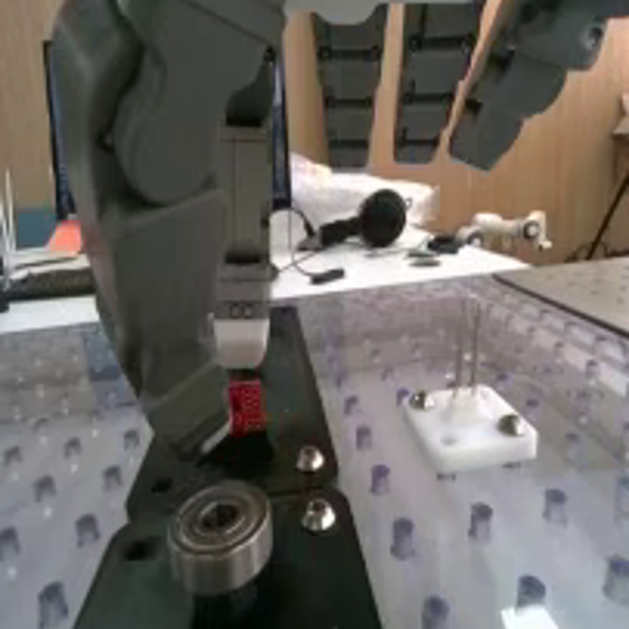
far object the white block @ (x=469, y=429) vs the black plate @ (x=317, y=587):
the white block
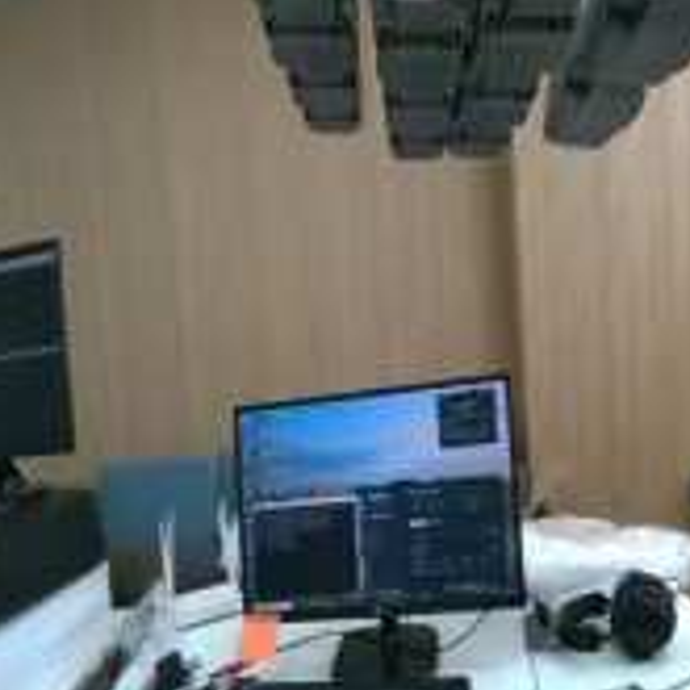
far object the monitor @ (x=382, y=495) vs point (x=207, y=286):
point (x=207, y=286)
